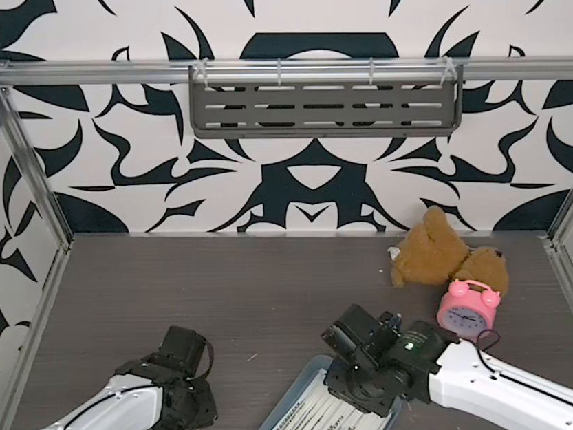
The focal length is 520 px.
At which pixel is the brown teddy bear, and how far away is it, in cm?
(435, 252), 107.9 cm
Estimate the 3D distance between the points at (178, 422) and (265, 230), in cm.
60.2
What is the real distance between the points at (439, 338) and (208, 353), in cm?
35.4
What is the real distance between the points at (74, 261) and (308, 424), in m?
0.672
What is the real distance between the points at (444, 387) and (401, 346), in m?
0.068
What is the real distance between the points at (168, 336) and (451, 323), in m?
0.583
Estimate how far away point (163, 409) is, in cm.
64.2
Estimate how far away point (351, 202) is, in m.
1.208
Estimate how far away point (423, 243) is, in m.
1.082
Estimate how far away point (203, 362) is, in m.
0.779
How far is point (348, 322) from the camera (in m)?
0.632
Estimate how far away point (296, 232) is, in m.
1.272
